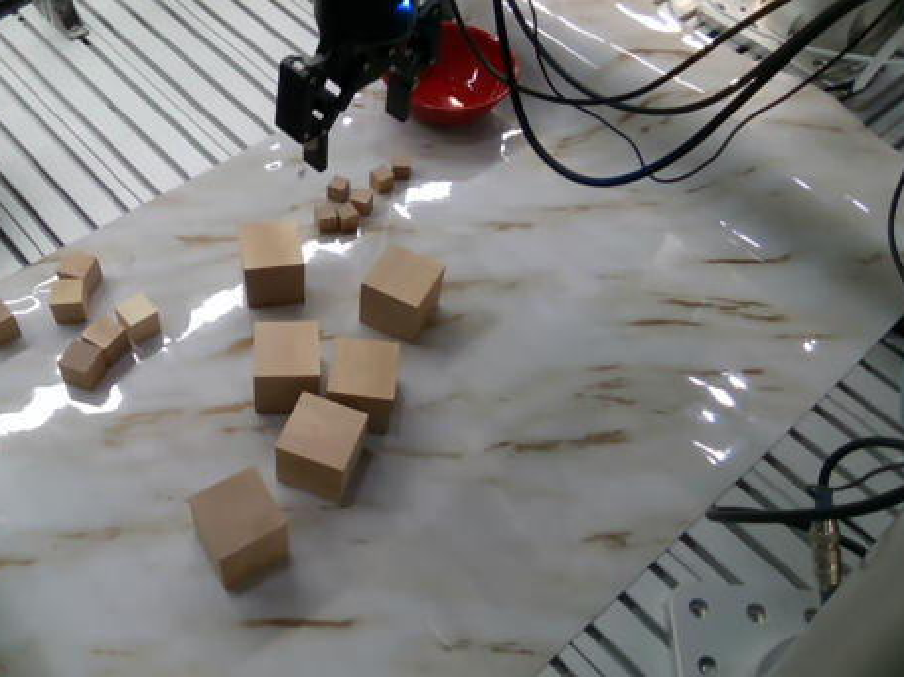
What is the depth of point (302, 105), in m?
0.650
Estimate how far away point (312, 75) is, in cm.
63.6
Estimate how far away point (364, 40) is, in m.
0.627
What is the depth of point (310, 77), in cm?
63.6
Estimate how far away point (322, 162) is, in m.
0.713
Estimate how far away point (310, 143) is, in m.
0.695
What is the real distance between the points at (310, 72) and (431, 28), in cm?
12.2
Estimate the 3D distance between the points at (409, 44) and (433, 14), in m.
0.044
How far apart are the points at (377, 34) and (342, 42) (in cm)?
2.9
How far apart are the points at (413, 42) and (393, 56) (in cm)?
6.2
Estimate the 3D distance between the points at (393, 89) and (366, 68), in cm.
8.7
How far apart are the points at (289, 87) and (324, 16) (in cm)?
5.5
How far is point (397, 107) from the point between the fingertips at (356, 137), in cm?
4.4
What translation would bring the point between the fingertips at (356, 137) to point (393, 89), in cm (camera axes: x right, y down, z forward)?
3.0, -3.8, 0.0
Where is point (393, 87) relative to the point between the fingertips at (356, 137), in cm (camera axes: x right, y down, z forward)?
3.0, -4.0, -0.2
